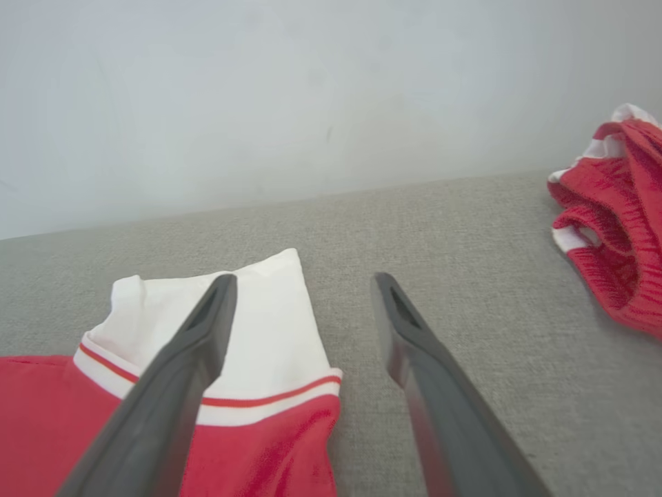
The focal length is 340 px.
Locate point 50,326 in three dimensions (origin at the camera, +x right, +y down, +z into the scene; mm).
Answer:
(-187, 52, 214)

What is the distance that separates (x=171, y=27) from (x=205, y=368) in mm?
414

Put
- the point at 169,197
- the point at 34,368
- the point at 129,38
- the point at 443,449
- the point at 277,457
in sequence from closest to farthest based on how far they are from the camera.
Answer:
1. the point at 443,449
2. the point at 277,457
3. the point at 34,368
4. the point at 129,38
5. the point at 169,197

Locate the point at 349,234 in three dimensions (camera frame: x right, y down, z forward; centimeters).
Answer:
(1.3, -1.0, 25.0)

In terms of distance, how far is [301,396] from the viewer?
14.8 cm

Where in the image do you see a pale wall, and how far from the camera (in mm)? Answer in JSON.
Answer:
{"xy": [219, 104], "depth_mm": 408}

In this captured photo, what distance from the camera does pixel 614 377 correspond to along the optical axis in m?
0.143

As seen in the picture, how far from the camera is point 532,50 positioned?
34.6cm

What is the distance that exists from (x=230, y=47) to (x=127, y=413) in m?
0.404

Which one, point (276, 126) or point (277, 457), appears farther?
point (276, 126)

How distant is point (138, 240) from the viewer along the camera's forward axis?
28.7 centimetres

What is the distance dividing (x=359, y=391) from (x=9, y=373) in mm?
203

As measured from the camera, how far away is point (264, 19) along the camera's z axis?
0.347 meters

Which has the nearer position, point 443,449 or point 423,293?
point 443,449

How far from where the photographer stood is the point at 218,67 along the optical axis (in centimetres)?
38.1

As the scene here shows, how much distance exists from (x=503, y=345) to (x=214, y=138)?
1.338 ft

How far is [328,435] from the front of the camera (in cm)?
13.5

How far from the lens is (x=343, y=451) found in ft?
0.448
